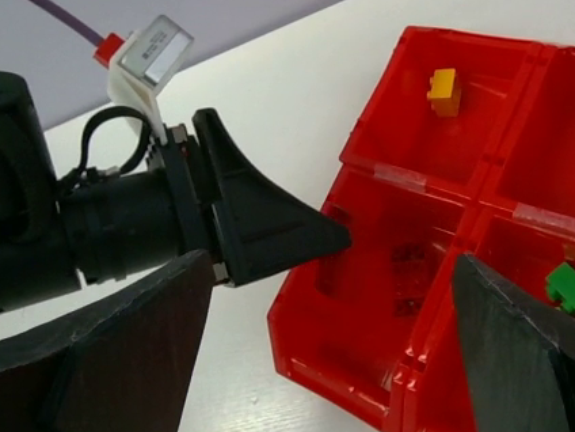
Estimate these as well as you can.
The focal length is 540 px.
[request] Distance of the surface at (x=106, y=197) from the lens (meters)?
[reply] 0.272
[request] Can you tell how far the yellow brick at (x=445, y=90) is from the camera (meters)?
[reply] 0.460
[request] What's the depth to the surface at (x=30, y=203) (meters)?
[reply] 0.248
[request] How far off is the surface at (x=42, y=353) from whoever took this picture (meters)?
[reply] 0.083
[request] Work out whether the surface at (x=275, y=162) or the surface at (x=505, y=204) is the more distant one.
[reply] surface at (x=275, y=162)
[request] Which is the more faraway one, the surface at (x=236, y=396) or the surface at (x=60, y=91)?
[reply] surface at (x=60, y=91)
